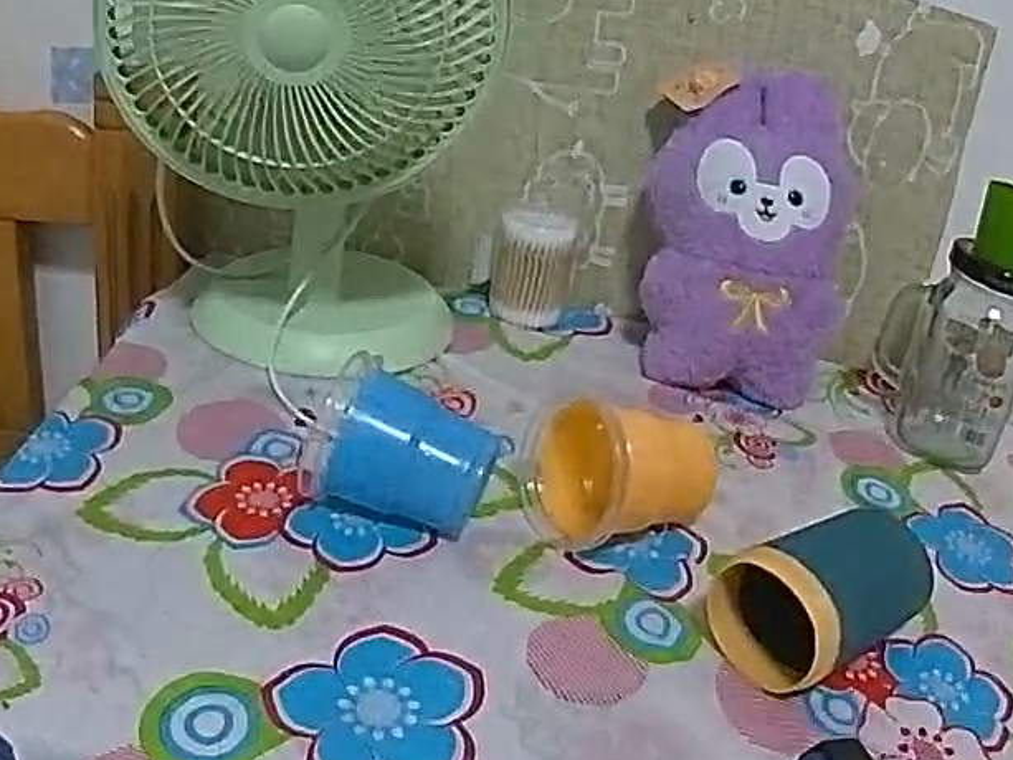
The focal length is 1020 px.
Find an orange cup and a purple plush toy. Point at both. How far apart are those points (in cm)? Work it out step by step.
Orange cup: at (625, 470), depth ≈ 45.8 cm
Purple plush toy: at (749, 243), depth ≈ 61.2 cm
Offset across the image ≈ 18.6 cm
Depth offset = 61.2 − 45.8 = 15.4 cm
Total distance = √(offset across the image² + depth offset²) = √(18.6² + 15.4²) = 24.1 cm
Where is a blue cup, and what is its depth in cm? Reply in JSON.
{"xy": [402, 450], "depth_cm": 47.0}
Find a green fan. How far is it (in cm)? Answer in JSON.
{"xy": [303, 78], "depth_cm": 48.8}
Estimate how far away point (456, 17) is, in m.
0.484
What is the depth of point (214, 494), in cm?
50.5
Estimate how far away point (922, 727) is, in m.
0.403
